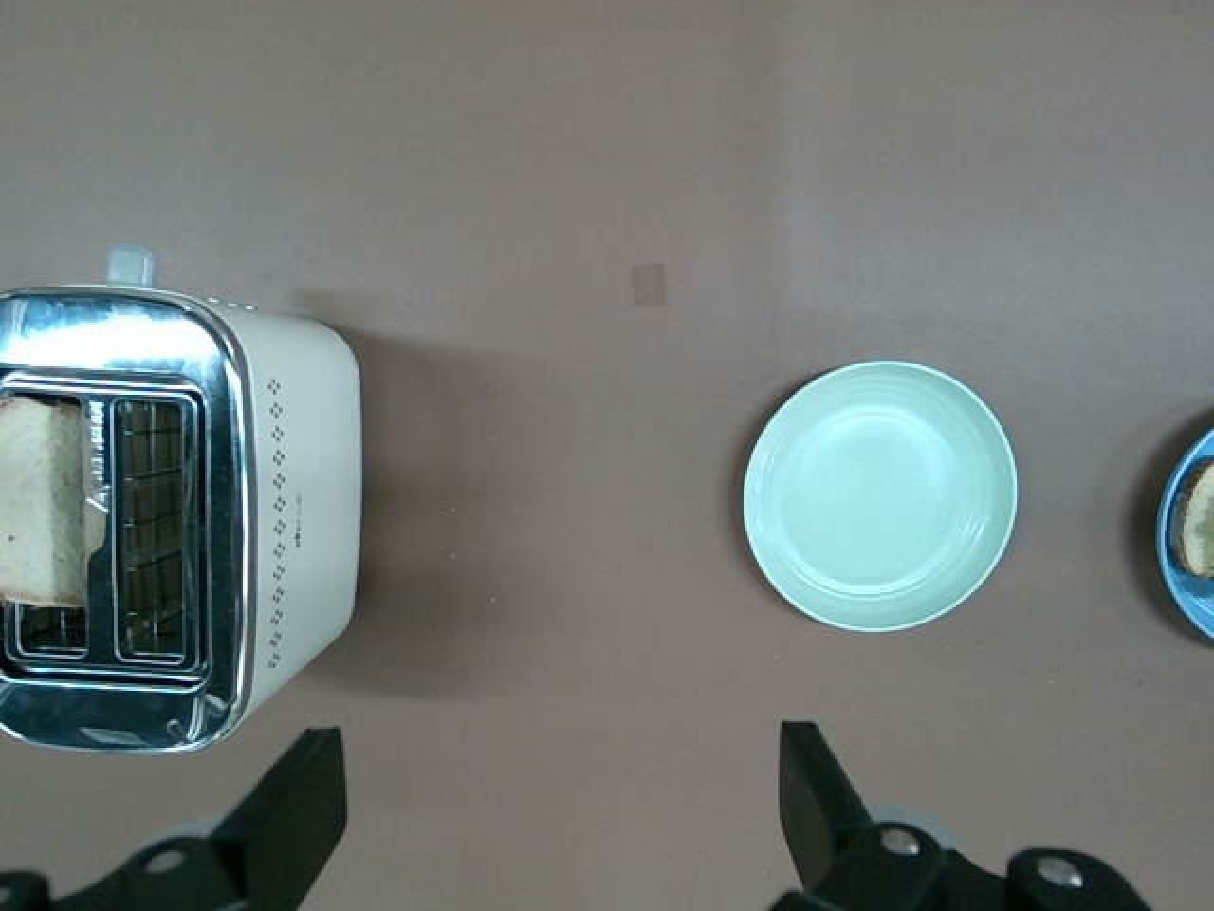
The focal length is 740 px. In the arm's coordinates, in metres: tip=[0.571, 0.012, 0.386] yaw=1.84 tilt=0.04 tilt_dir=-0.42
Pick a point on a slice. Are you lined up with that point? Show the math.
Slice: pixel (40, 435)
Where the gripper would land: (614, 482)
Error right in the image ≈ -0.282 m
Error up in the image ≈ 0.057 m
Image right, in the arm's axes = (cos(yaw), sin(yaw)) = (cos(1.84), sin(1.84)) = (-0.266, 0.964)
Image up, in the arm's axes = (-sin(yaw), cos(yaw)) = (-0.964, -0.266)
Move = error right · image right + error up · image up = -0.282 · (-0.266, 0.964) + 0.057 · (-0.964, -0.266) = (0.020, -0.287) m
Target = tip + move = (0.571, 0.012) + (0.020, -0.287) = (0.591, -0.275) m
Length of the move = √(0.020² + (-0.287)²) = 0.288 m
Lined up (within 0.02 m)? 0.288 ≥ 0.02, so no
